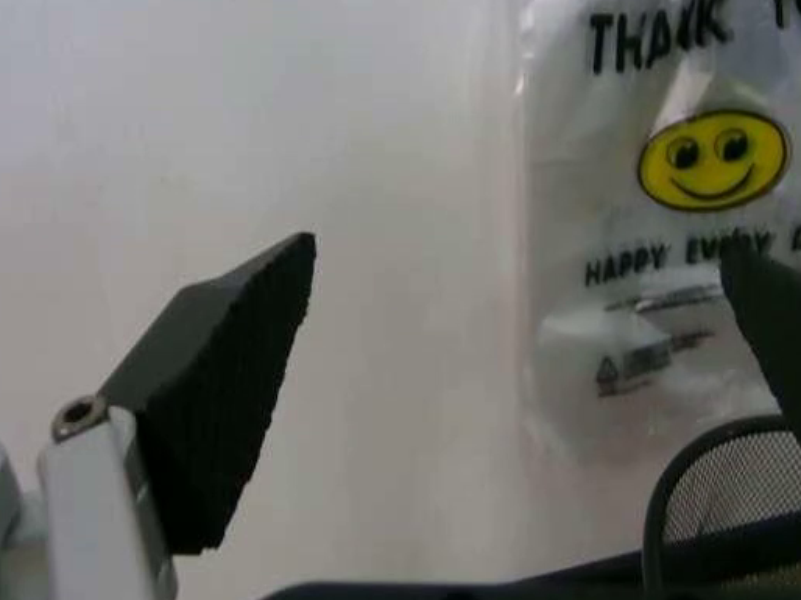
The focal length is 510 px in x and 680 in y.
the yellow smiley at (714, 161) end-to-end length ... 116 millimeters
